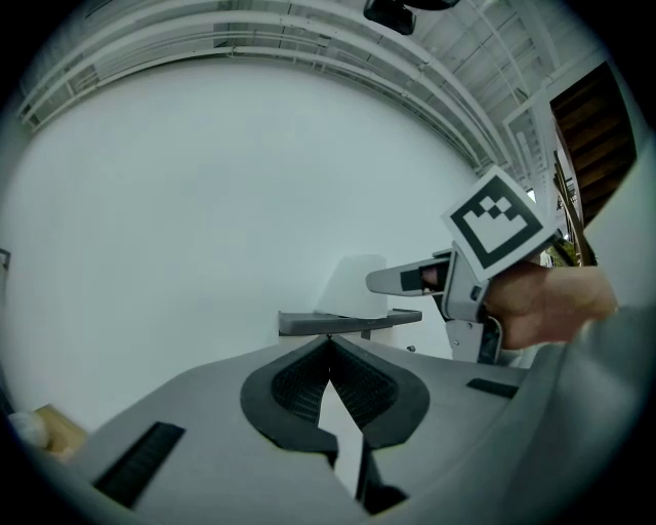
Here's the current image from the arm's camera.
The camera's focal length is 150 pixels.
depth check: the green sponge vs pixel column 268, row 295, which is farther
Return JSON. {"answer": null}
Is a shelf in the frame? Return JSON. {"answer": true}
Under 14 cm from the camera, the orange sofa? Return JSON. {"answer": null}
